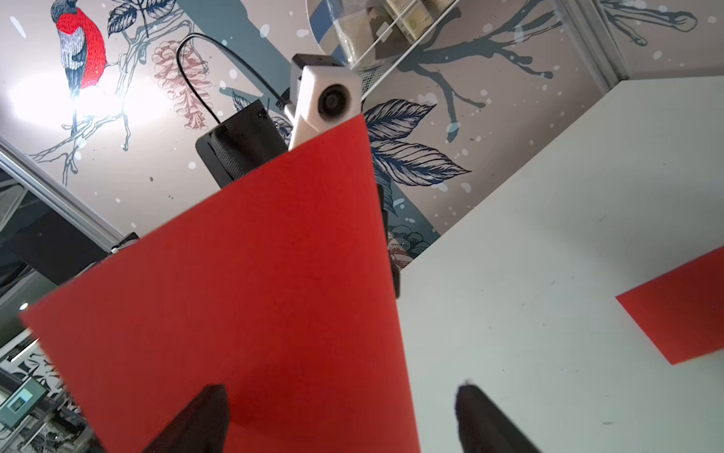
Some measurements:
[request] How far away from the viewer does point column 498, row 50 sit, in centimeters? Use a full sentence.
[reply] From the viewpoint of this photo, point column 498, row 50 is 66 centimeters away.
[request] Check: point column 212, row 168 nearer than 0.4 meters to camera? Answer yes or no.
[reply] Yes.
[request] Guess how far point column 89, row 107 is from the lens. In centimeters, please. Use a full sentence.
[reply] The camera sees point column 89, row 107 at a depth of 62 centimeters.
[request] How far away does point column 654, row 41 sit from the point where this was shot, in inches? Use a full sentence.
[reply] Point column 654, row 41 is at a depth of 23 inches.
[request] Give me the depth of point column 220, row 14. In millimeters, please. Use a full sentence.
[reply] In camera coordinates, point column 220, row 14 has a depth of 596 millimeters.
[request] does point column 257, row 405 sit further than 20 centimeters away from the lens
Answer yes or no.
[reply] No.
